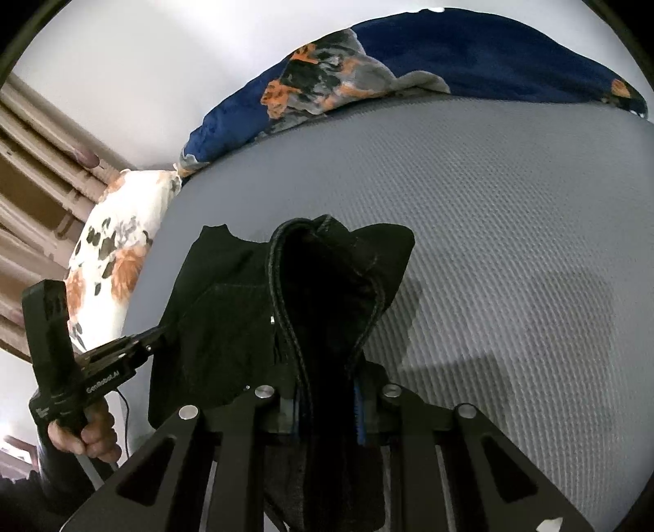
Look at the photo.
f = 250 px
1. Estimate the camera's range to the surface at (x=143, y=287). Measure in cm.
46.3 cm
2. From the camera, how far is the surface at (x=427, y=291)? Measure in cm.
16.4 cm
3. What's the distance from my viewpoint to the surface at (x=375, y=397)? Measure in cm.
7.5 cm
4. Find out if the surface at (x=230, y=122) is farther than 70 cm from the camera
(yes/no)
no
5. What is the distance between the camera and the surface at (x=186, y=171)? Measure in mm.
540 mm
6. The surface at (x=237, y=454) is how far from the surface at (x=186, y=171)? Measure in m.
0.679 m
